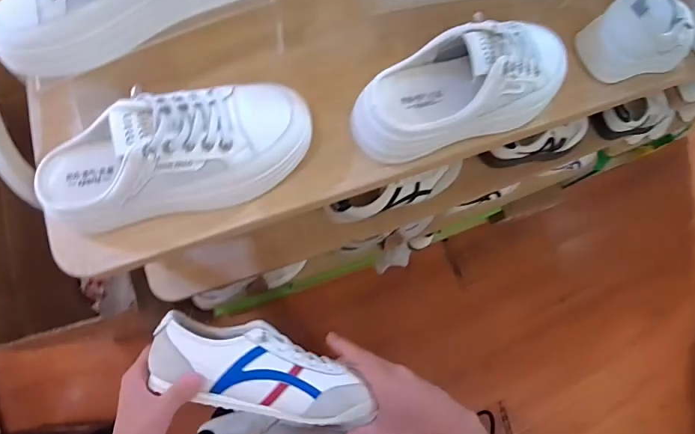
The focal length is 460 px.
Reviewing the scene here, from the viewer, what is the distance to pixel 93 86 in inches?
14.71

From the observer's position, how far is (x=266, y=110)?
0.333m

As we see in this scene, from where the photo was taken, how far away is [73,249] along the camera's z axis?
1.088 feet

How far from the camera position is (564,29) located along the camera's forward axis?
45.0 centimetres

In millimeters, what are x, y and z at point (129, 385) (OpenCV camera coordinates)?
(-198, 160, 375)

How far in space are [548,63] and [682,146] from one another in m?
1.623

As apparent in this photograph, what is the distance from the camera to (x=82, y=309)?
3.576 ft

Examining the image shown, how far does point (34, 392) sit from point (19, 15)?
1.587 metres

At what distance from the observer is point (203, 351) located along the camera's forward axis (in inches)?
15.29

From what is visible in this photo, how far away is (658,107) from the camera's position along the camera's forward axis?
2.458ft

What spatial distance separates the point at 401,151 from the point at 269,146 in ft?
0.337

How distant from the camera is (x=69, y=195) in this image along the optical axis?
12.14 inches

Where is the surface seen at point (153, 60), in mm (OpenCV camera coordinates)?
(-176, -148, 383)

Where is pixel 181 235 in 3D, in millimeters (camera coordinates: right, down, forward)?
(-138, 15, 365)

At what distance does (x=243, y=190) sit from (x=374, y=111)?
12.1cm

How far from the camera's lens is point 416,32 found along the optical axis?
44.2 centimetres
